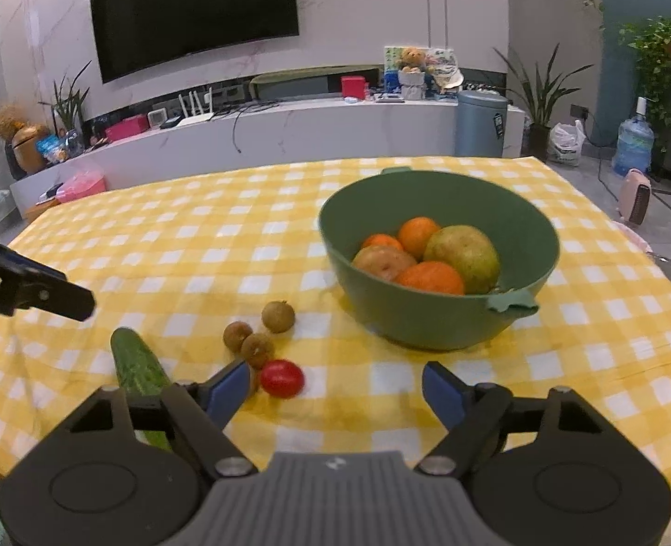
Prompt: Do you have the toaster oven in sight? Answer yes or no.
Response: No.

Prompt: What's the distance from my viewpoint to the surface at <351, 348>? Answer in a sentence.
Response: I'd say 26.8 cm.

Prompt: Please tell me the depth of the surface at <399, 105> as seen from the camera. Answer in a sentence.
Response: The camera is 157.5 cm from the surface at <399, 105>.

